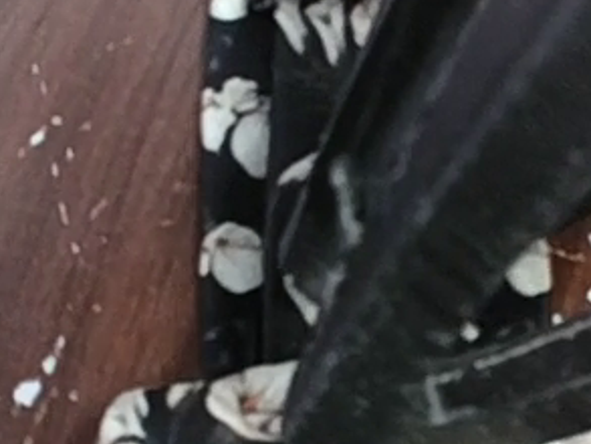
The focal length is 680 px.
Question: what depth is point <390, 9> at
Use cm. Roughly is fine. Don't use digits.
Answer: Eight centimetres

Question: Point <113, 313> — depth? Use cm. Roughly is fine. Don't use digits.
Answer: Twelve centimetres

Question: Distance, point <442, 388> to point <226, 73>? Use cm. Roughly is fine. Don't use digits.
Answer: Nine centimetres

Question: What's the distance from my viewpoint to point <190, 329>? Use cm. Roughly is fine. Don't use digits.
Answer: Twelve centimetres

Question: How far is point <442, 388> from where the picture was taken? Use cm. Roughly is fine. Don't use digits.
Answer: Seven centimetres

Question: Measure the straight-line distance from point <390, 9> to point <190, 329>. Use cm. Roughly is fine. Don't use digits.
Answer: Six centimetres

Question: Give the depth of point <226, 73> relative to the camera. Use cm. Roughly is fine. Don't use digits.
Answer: Thirteen centimetres

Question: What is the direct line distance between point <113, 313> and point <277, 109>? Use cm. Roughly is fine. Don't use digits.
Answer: Five centimetres

